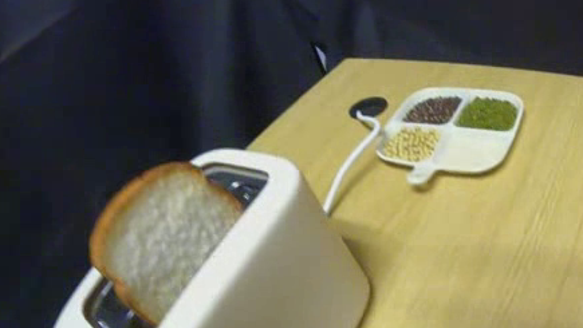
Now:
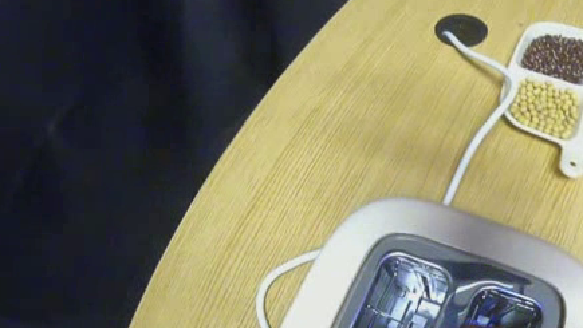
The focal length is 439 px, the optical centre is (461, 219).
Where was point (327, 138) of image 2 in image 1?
hidden
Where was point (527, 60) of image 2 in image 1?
[407, 117]
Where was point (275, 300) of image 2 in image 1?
hidden
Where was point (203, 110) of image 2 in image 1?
hidden
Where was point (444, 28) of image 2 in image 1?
[356, 109]
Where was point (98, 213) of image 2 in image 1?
hidden
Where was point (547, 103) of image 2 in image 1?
[413, 142]
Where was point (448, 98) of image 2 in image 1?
[345, 152]
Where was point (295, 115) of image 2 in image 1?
hidden
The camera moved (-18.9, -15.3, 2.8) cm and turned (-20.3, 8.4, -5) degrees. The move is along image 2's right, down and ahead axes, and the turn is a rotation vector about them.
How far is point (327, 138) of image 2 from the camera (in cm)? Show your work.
Same point in image 1: hidden, so can't triangulate
Estimated depth ≈ 39.3 cm
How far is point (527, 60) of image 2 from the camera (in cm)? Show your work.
Same point in image 1: (407, 117)
Lens distortion: too large to triangulate
Estimated depth ≈ 41.3 cm
